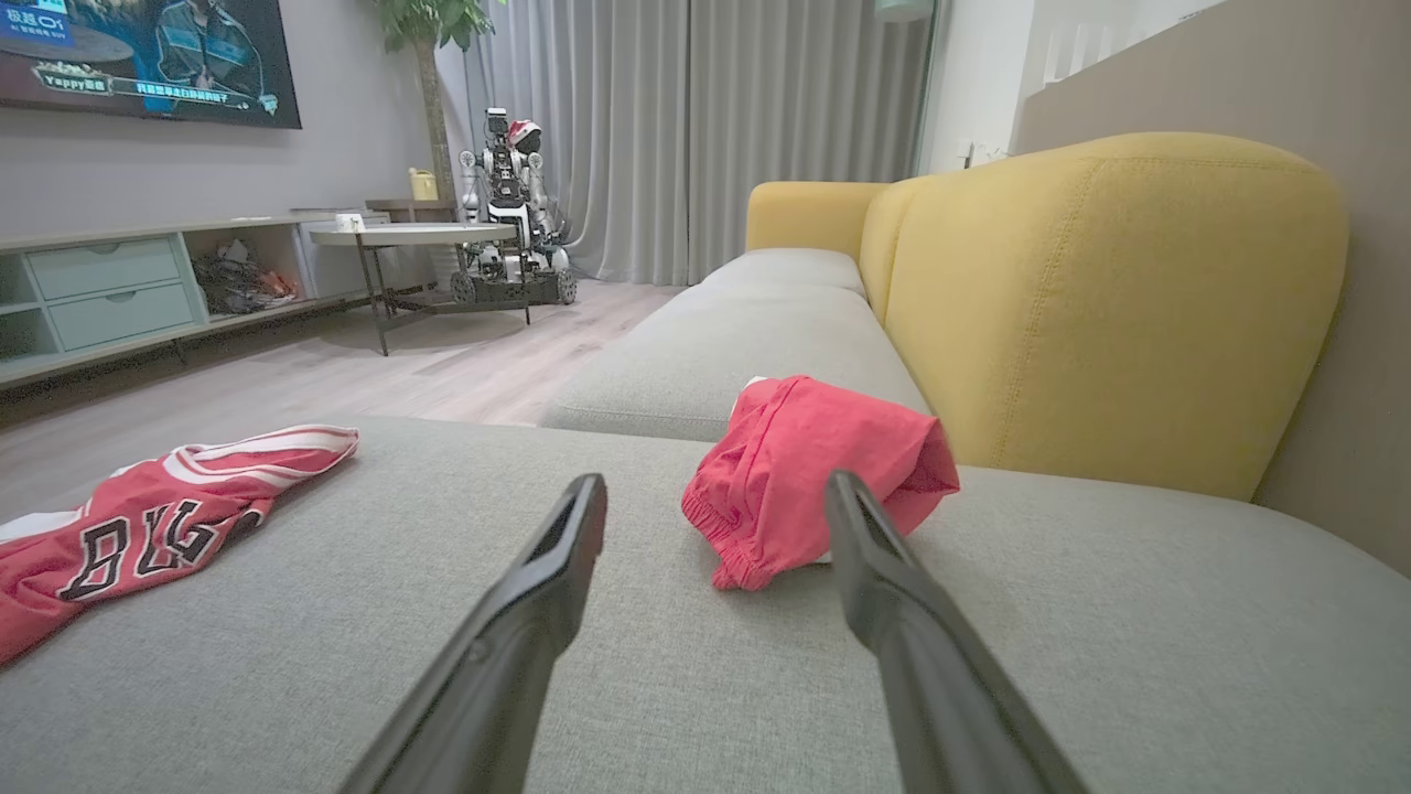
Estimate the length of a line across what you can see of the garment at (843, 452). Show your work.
Real size ≈ 15.3 cm
Edges: (684, 512), (935, 418)
Size in the image = √((935 - 684)² + (512 - 418)²) = 268 px
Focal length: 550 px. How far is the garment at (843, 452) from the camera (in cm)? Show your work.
Depth = focal length × real size / size in the image = 550 × 15.3 / 268 = 31.4 cm
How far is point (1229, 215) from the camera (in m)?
0.47
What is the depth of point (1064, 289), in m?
0.53
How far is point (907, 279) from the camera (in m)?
1.22
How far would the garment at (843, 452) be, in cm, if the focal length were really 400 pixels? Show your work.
Depth = focal length × real size / size in the image = 400 × 15.3 / 268 = 22.8 cm
